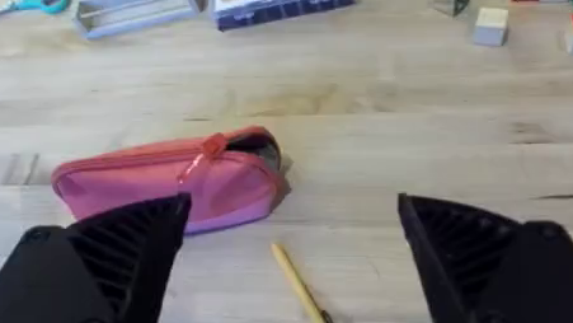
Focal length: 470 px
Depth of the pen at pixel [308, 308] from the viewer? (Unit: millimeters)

419

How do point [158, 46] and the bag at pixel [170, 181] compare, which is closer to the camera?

bag at pixel [170, 181]

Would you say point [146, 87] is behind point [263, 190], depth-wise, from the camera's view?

yes

